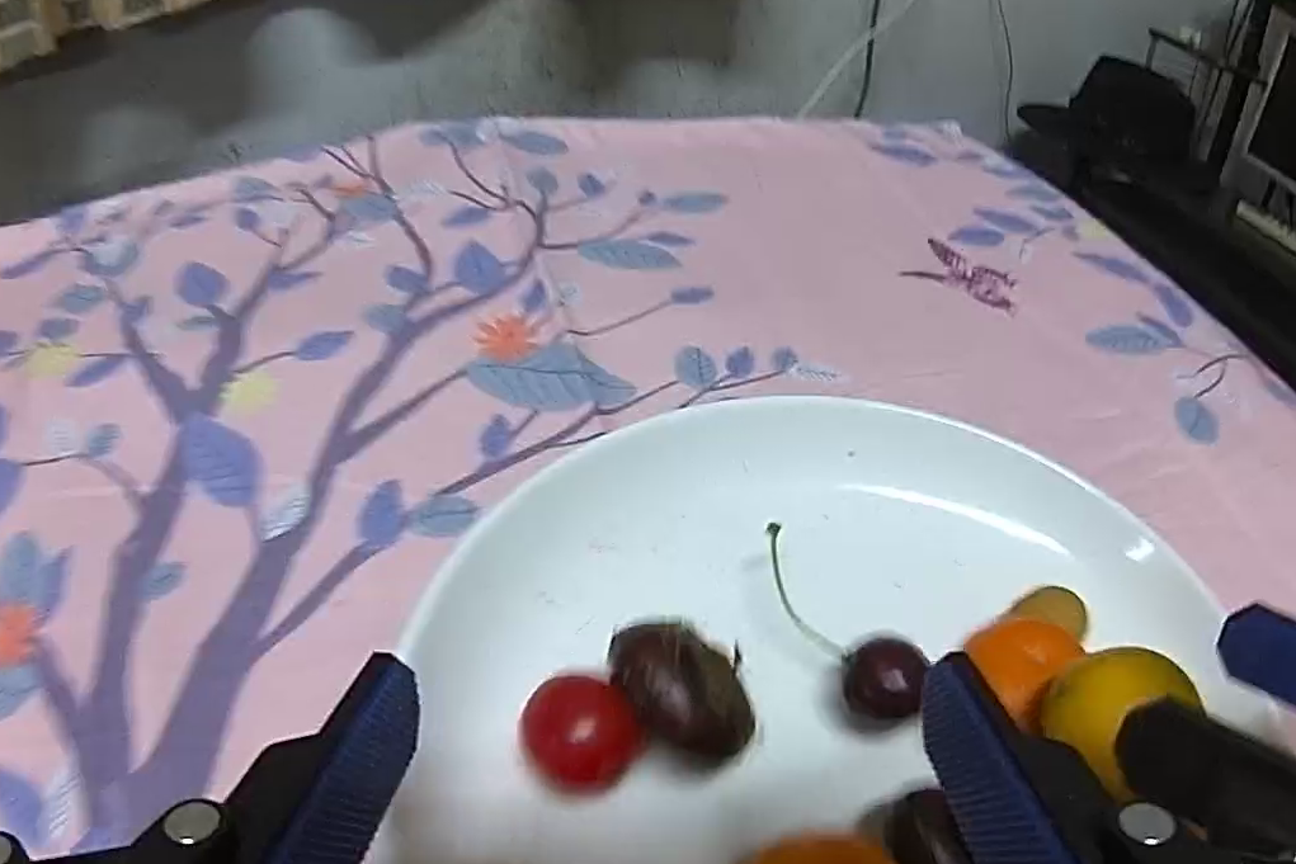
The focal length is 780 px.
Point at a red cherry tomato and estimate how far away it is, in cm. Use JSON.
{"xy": [579, 731], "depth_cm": 17.1}
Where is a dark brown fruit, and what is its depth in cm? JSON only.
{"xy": [679, 689], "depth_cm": 17.2}
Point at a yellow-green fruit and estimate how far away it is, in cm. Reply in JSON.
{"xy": [1112, 703], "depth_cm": 15.1}
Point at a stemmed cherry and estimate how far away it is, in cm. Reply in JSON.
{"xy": [881, 675], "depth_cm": 19.3}
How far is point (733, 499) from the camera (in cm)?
25.3
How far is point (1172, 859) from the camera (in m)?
0.06
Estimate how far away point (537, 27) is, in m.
0.82
